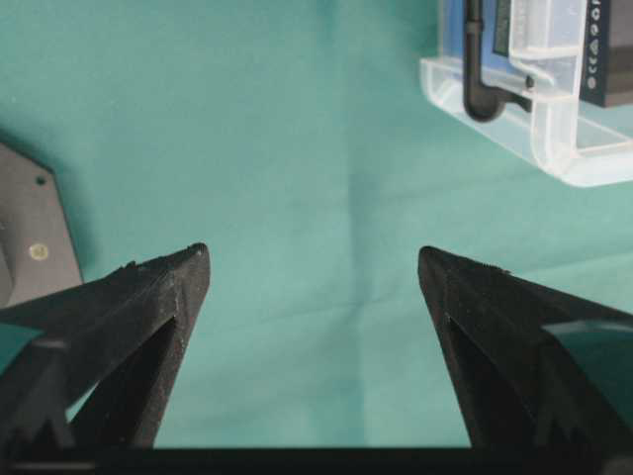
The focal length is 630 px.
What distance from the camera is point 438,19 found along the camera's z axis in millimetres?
404

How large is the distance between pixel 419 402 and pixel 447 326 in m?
0.402

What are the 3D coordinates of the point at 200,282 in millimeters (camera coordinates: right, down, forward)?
(-27, 13, 161)

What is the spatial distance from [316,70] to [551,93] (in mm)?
172

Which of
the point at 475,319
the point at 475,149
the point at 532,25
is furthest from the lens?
the point at 475,149

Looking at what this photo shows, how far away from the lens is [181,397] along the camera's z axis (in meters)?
0.471

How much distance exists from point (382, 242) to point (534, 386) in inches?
14.28

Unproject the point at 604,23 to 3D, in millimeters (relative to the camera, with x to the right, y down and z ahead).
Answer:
(146, -103, 307)

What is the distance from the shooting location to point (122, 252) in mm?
416

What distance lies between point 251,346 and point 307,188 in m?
0.128

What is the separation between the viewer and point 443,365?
0.513 metres

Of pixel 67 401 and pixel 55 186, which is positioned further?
pixel 55 186

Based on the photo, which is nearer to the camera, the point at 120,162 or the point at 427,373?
the point at 120,162

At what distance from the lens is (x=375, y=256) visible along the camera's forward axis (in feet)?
1.506

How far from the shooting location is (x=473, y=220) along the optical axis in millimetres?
466

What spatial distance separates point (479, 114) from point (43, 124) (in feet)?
0.823

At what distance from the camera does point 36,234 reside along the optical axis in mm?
392

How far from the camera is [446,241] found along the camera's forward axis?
468mm

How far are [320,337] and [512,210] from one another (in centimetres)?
17.3

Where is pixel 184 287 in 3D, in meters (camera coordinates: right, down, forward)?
(-0.028, 0.013, 0.147)

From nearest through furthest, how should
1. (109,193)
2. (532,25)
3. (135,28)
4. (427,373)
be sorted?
(532,25), (135,28), (109,193), (427,373)

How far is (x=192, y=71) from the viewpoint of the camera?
382mm

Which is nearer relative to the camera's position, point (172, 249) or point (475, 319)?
point (475, 319)
